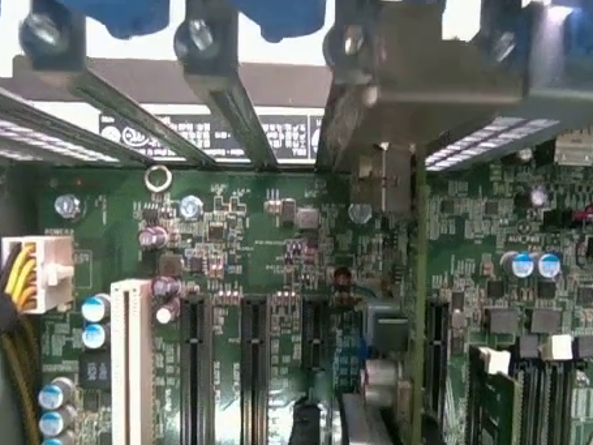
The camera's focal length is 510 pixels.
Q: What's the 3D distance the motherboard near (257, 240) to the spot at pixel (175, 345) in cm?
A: approx 4.6 centimeters
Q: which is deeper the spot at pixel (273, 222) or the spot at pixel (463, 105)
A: I'd go with the spot at pixel (273, 222).
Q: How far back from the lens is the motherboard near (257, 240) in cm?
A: Somewhere near 18.0 centimeters.
